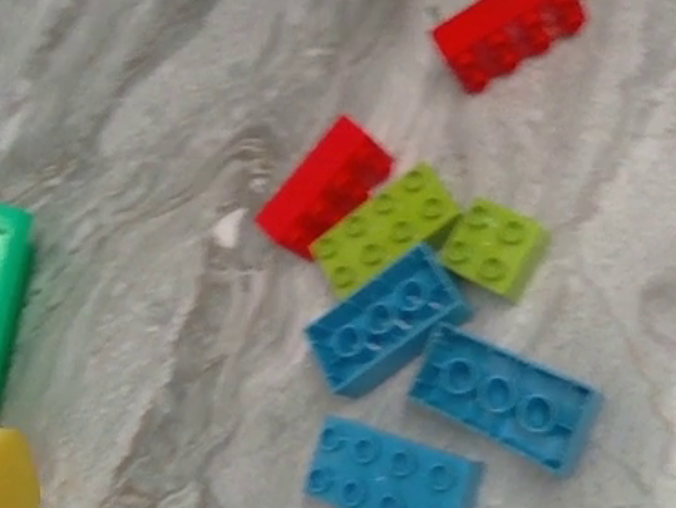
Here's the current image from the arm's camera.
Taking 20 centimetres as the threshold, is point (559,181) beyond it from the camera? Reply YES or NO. YES.
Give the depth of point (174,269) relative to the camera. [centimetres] Roughly 38.4 centimetres from the viewpoint.
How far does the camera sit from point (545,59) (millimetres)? About 312 millimetres.
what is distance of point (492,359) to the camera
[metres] 0.268 metres, roughly.
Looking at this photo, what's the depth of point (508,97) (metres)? About 0.316 metres from the camera.
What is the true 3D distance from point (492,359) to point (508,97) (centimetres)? My estimate is 12.1 centimetres.
